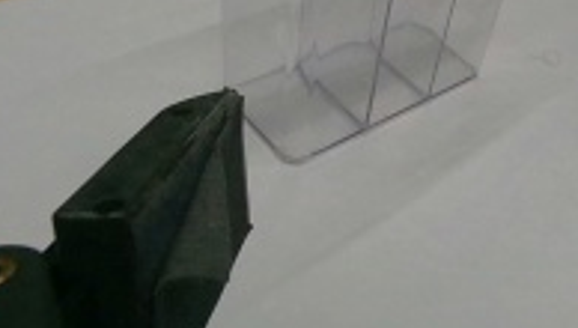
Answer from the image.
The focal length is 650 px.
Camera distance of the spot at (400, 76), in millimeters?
294 millimeters
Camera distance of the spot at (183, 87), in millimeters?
321 millimeters
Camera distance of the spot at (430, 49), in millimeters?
293 millimeters
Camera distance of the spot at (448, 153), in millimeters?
300 millimeters
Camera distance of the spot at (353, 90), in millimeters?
279 millimeters
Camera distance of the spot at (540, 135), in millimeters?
313 millimeters
